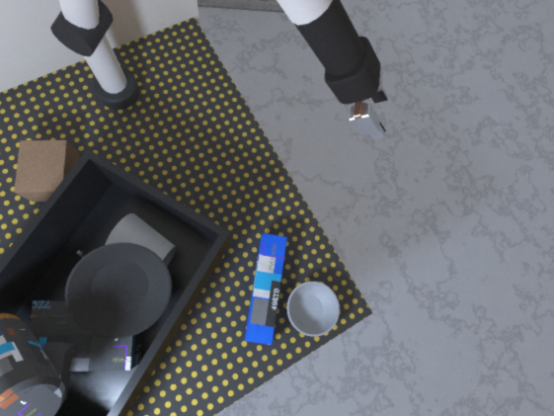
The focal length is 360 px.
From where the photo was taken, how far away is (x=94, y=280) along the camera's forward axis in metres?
0.529

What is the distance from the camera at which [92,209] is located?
65.5 cm

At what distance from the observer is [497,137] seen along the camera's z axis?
1766 mm

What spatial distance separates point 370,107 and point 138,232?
401mm

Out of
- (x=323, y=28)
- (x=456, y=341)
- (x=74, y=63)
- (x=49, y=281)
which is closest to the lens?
(x=323, y=28)

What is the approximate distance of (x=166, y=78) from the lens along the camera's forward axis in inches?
29.30

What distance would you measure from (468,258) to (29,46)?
1.665 m

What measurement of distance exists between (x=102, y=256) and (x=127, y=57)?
1.455ft

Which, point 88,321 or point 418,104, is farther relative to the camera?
point 418,104

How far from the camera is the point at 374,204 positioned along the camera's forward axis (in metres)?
1.602

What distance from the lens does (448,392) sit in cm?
143.7

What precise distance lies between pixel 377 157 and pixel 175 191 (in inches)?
46.74

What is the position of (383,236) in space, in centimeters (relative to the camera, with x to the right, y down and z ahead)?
(45.7, 12.3, 156.9)

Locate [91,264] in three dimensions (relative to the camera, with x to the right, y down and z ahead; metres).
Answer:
(-0.268, 0.081, 0.517)

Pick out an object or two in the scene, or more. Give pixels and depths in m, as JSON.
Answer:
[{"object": "bowl", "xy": [313, 308], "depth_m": 0.659}, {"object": "jar", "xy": [7, 377], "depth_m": 0.391}, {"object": "box", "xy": [42, 167], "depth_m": 0.610}]

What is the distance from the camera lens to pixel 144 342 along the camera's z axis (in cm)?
61.1

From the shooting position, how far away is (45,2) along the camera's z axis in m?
0.590

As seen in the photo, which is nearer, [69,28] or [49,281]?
[69,28]
